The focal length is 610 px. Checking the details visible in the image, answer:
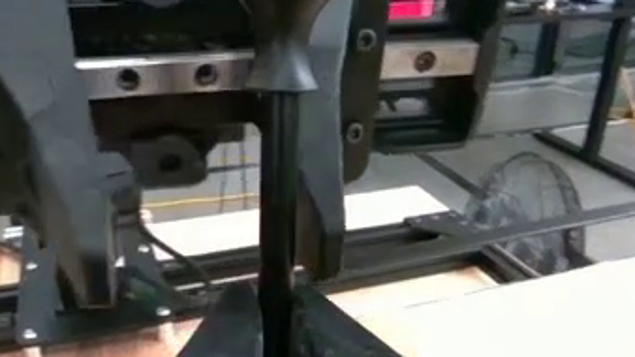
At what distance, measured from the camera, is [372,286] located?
57.8cm

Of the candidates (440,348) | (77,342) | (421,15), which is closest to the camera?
(421,15)

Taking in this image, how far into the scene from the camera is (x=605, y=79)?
305.4cm

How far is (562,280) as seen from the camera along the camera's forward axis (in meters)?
0.32

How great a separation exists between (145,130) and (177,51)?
0.079 ft

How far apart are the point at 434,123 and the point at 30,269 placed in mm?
449

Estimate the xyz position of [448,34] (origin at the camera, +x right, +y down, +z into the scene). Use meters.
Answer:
(0.036, -0.040, 0.181)

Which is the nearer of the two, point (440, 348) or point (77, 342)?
point (440, 348)

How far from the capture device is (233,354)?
0.07 metres

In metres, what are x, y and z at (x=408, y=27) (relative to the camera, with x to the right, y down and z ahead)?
(0.025, -0.042, 0.180)

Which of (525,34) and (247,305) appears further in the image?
(525,34)

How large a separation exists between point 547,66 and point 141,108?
173.62 inches

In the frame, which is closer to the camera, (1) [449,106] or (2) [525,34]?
(1) [449,106]

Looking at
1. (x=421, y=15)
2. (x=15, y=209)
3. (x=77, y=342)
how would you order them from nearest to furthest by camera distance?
(x=15, y=209), (x=421, y=15), (x=77, y=342)

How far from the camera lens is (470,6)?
0.18m

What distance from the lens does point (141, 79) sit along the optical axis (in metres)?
0.15

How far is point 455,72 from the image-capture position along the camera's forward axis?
0.598ft

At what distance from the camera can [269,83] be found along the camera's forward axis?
92 millimetres

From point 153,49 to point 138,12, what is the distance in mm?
10

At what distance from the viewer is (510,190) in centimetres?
166.5

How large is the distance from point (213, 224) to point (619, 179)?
107.76 inches

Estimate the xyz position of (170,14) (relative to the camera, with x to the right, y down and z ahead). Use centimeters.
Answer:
(-3.9, -4.3, 15.6)

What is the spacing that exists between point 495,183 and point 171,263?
1.27m
